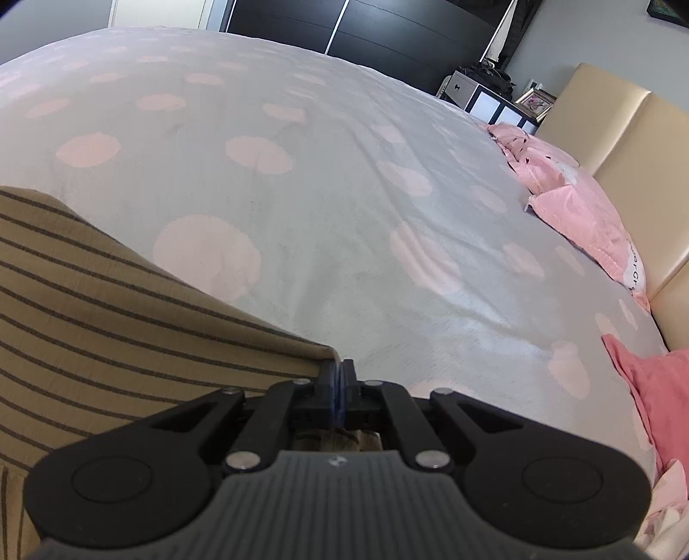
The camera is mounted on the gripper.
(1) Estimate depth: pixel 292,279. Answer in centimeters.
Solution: 18.3 centimeters
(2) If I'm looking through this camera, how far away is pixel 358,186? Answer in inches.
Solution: 11.2 inches
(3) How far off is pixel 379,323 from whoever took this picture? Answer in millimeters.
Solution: 185 millimeters
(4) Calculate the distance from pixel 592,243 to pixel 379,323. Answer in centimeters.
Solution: 53.9 centimeters
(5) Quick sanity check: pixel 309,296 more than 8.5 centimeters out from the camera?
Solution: Yes
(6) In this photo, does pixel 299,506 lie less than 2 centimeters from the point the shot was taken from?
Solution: No
